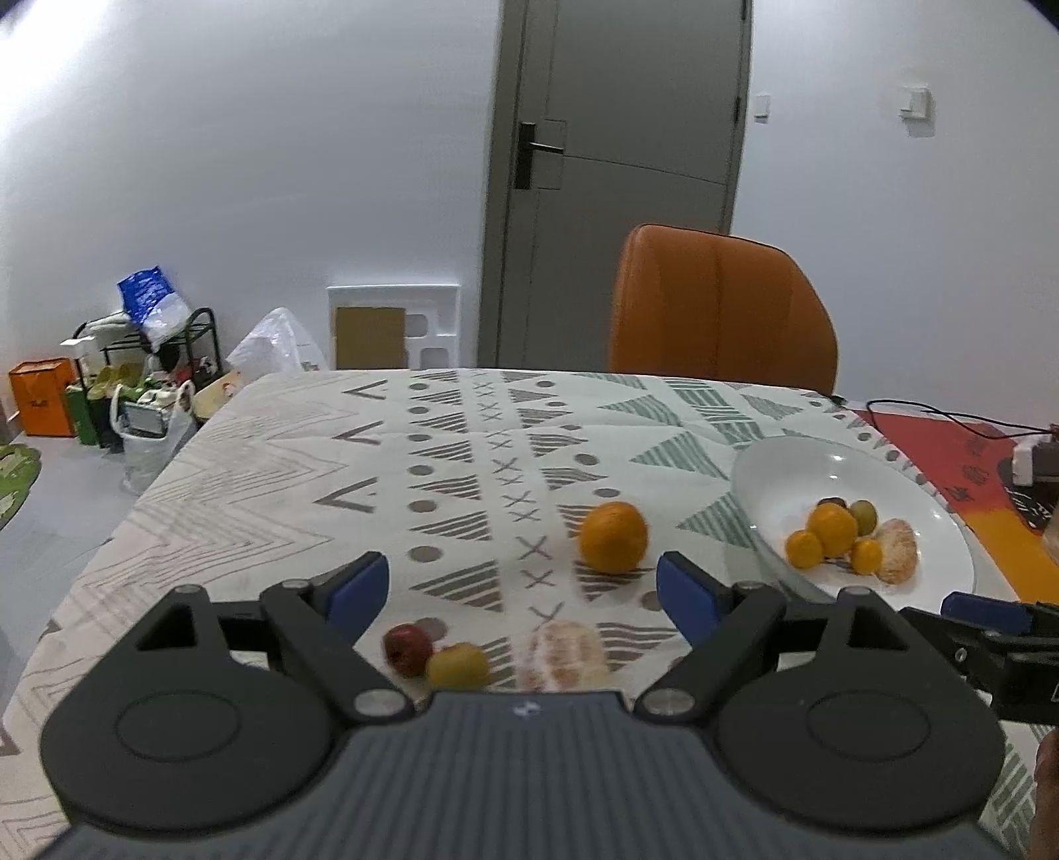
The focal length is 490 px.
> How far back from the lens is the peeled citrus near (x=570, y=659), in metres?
The camera is 0.206 metres from the peeled citrus near (x=570, y=659).
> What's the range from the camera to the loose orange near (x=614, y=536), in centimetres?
The loose orange near (x=614, y=536) sits about 26.2 centimetres away.
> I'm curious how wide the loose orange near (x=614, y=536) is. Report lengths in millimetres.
About 42 millimetres.
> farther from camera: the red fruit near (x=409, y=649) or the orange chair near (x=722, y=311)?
It would be the orange chair.
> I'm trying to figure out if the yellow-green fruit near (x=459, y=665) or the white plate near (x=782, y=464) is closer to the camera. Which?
I'd say the yellow-green fruit.
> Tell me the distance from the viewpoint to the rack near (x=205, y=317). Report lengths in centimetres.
About 147.4 centimetres.
